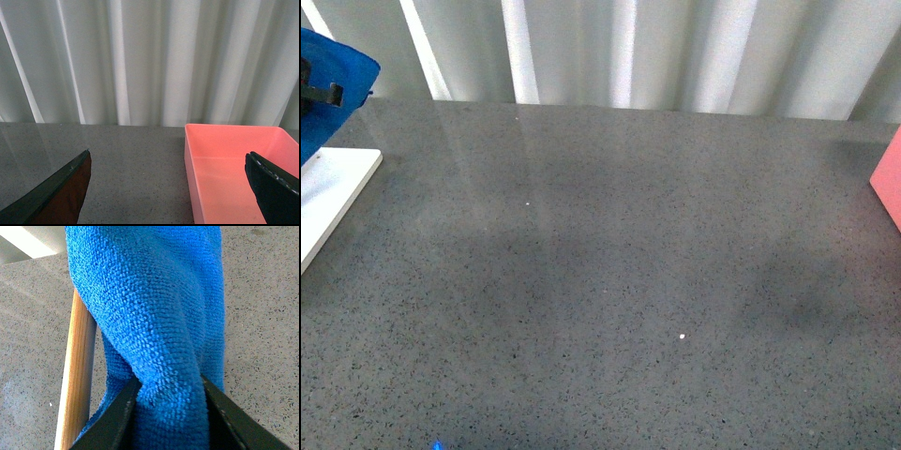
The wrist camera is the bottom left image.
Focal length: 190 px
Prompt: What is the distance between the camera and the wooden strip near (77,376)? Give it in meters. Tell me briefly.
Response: Estimated at 0.093 meters.

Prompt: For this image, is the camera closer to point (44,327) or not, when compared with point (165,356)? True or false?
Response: False

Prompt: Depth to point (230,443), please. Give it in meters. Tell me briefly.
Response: Looks like 0.062 meters.

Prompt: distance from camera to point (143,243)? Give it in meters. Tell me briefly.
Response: Approximately 0.088 meters.

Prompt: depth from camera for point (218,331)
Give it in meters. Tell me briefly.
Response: 0.120 meters from the camera.

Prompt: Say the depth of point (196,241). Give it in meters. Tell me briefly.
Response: Depth: 0.123 meters.

